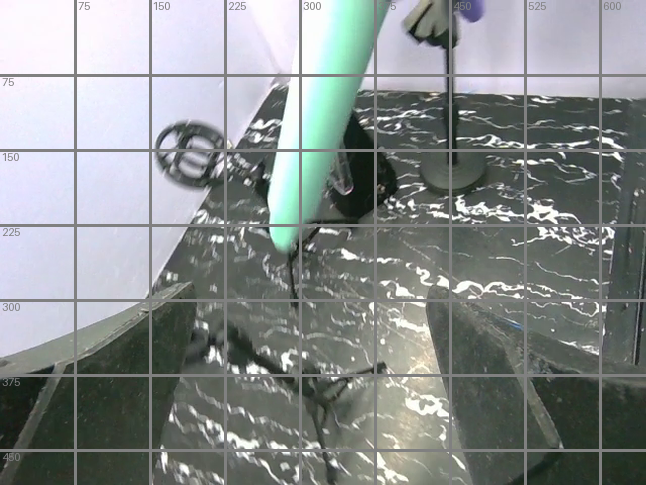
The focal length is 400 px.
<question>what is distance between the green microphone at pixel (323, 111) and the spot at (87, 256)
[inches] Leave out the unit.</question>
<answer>23</answer>
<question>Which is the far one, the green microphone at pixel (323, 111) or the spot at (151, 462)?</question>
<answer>green microphone at pixel (323, 111)</answer>
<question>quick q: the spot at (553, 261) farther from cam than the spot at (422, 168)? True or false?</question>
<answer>False</answer>
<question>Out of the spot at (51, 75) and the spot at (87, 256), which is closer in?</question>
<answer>spot at (51, 75)</answer>
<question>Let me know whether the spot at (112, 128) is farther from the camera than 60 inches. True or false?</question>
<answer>False</answer>
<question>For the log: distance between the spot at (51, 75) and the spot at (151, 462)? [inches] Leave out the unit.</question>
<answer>24</answer>
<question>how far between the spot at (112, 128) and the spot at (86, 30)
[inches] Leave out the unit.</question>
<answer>5</answer>
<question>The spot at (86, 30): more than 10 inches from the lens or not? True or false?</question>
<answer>True</answer>
